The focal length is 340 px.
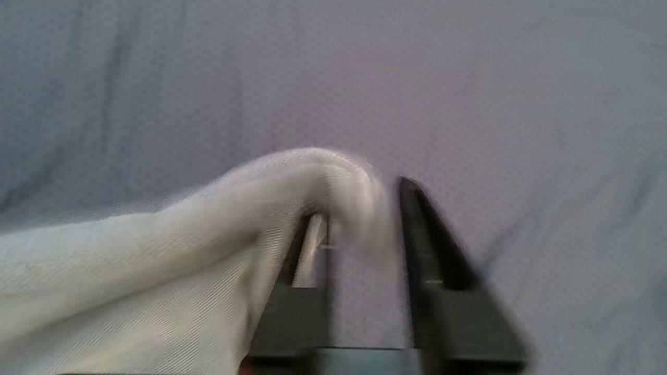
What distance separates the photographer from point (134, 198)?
0.776 ft
